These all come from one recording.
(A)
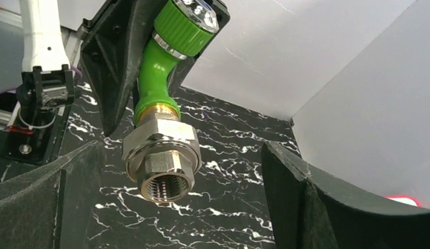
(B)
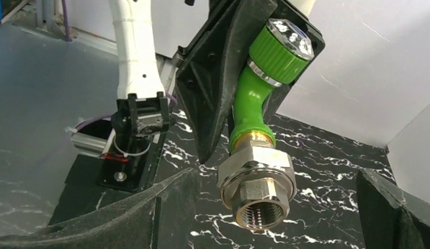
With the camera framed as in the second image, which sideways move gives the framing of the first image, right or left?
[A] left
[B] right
[B] right
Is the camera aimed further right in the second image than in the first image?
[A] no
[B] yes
[A] no
